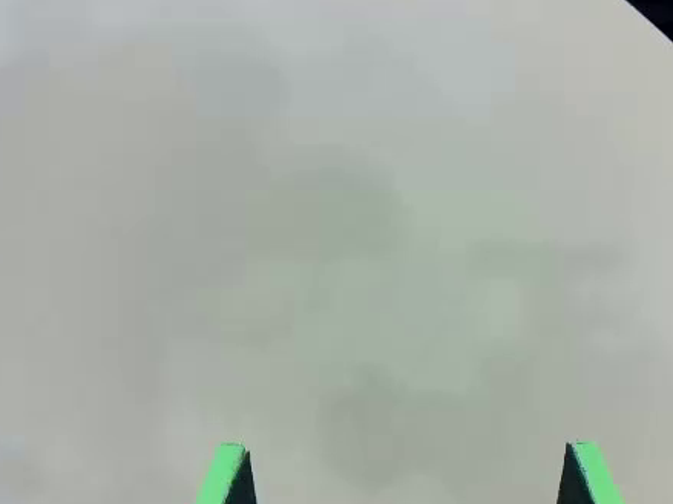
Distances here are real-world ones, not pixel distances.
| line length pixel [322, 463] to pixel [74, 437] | 122 mm |
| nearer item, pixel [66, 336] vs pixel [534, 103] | Pixel [66, 336] |
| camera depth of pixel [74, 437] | 240 mm |
